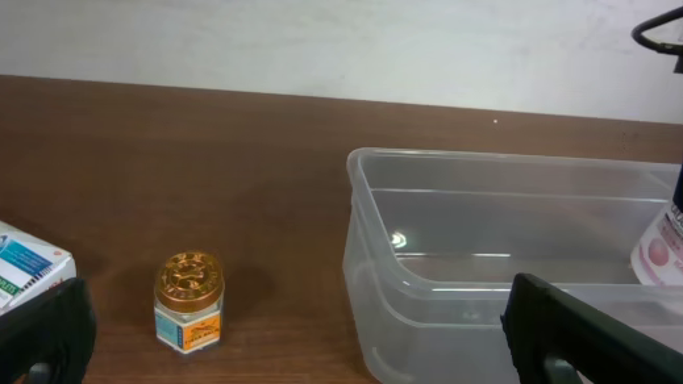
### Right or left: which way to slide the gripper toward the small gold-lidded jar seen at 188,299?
Left

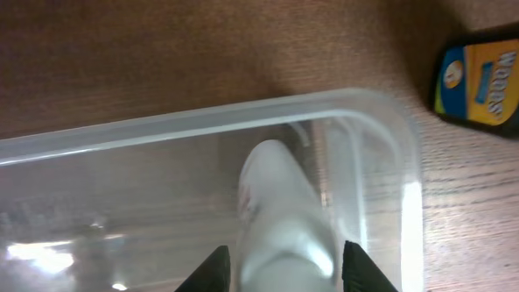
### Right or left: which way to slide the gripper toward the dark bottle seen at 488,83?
Right

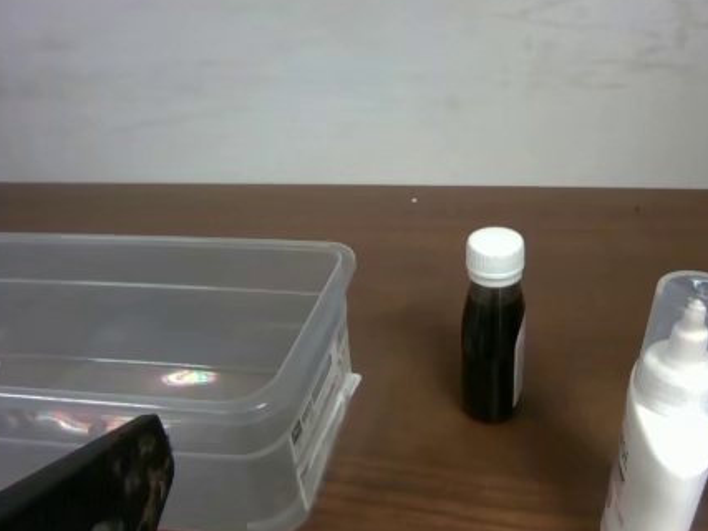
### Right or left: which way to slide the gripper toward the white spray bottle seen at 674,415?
Right

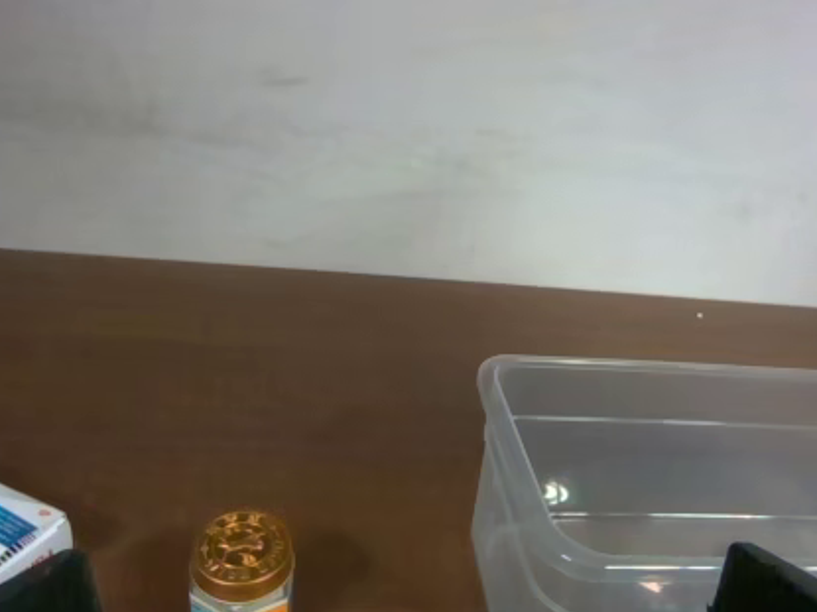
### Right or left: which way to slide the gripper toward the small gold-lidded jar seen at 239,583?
Left

